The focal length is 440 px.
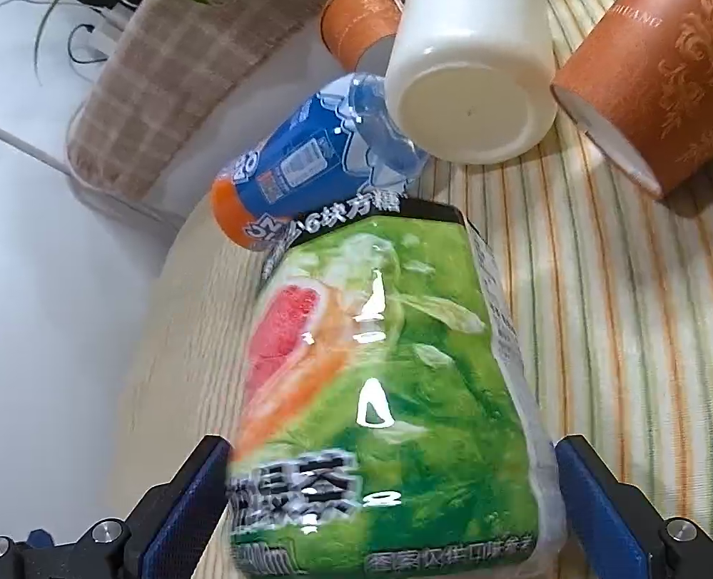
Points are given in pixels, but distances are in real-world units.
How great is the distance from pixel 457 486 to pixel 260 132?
44.4cm

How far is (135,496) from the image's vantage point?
332 millimetres

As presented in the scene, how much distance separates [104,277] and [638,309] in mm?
596

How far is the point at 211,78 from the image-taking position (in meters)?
0.38

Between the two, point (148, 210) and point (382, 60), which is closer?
point (382, 60)

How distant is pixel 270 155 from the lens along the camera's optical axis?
220 mm

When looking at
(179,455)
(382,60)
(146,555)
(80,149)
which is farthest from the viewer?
(80,149)

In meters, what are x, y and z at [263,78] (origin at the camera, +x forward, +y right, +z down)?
(0.386, -0.093, -0.205)

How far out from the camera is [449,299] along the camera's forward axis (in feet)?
0.33

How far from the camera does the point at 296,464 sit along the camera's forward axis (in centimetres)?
8.2

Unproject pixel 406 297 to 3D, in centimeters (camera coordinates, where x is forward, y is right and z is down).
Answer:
(9.8, 1.1, 0.2)

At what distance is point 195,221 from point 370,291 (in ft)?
1.45

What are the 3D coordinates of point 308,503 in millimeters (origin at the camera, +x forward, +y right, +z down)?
(76, -10, 40)

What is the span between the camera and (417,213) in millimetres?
115

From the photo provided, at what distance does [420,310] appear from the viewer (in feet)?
0.32

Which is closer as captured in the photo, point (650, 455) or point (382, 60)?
point (650, 455)

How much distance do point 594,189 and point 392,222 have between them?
91 millimetres

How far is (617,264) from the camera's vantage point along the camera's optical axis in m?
0.13

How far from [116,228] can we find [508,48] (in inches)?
22.75

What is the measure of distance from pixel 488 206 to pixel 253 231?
14.0cm

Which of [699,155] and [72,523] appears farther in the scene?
[72,523]

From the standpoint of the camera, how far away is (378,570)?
7.0 centimetres

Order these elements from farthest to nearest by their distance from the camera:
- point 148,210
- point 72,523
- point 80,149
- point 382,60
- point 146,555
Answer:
point 148,210 > point 80,149 > point 72,523 > point 382,60 > point 146,555
